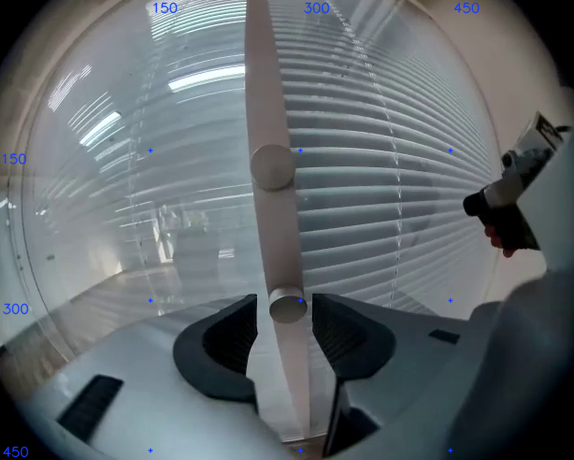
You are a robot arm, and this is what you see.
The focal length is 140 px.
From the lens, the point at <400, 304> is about 191 millimeters away.
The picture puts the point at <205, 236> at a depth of 129 millimeters.
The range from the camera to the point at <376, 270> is 172 millimeters.
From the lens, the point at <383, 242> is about 169 millimeters away.
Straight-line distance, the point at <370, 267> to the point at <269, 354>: 184 millimeters.
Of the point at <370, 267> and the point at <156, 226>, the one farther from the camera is the point at <370, 267>.
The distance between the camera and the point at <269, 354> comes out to 160 millimeters.
